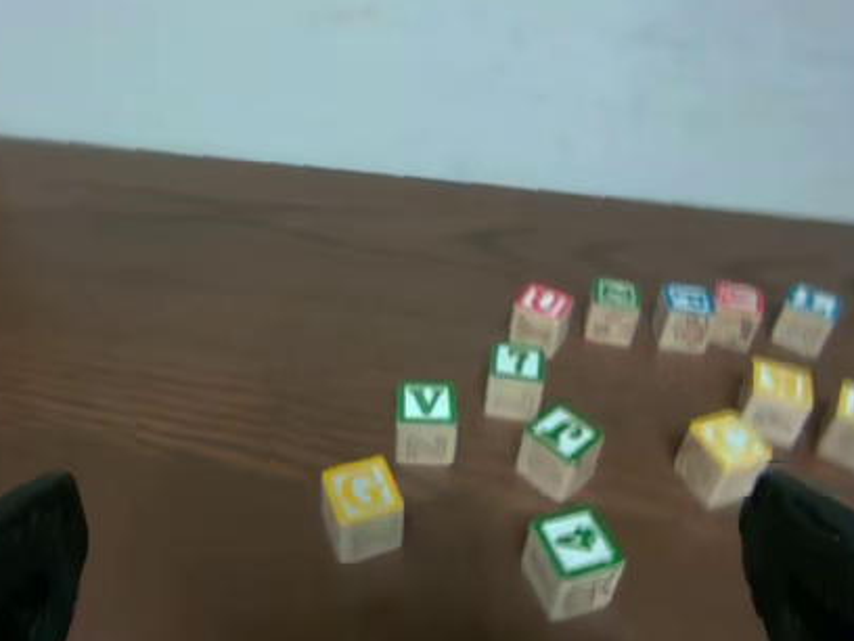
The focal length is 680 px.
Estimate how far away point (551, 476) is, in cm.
33.3
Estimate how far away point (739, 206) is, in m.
0.603
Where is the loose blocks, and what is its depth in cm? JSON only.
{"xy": [566, 453], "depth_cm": 32.4}
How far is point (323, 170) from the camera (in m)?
0.641
